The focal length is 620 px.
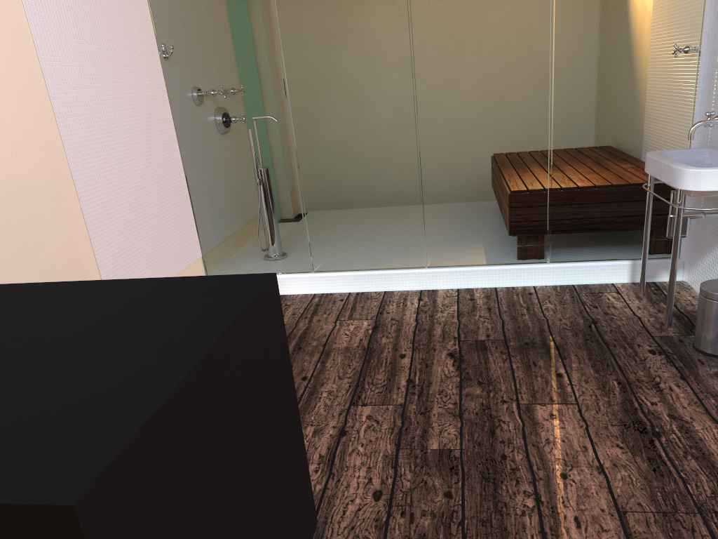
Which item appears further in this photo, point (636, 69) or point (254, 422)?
point (636, 69)

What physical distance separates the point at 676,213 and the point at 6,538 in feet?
8.50

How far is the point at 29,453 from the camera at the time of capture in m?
0.81

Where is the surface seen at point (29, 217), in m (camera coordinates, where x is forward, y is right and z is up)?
(2.28, -1.21, 0.28)

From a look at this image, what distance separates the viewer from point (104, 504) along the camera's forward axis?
2.50 ft

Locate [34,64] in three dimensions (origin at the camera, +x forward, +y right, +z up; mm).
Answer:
(2365, -1237, 875)

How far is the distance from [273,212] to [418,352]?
4.34 feet

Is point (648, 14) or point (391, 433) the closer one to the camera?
point (391, 433)

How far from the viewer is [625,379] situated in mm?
2435

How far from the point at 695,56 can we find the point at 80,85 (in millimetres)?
2860

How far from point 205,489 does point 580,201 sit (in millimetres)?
2835

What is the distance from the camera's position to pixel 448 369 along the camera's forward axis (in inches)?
104

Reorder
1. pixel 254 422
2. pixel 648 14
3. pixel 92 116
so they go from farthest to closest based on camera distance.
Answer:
pixel 648 14 > pixel 92 116 > pixel 254 422

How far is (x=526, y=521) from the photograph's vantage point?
175cm

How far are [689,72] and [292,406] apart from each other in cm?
269

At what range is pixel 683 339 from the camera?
272cm

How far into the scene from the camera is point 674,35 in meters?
3.01

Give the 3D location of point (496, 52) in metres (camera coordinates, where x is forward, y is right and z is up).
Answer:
(3.15, 0.69, 1.22)

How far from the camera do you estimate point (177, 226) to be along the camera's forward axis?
137 inches

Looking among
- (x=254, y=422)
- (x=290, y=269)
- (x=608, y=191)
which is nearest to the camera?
(x=254, y=422)

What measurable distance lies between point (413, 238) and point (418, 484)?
1.86 meters

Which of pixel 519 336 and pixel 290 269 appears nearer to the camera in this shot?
pixel 519 336

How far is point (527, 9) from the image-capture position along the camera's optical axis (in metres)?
3.06
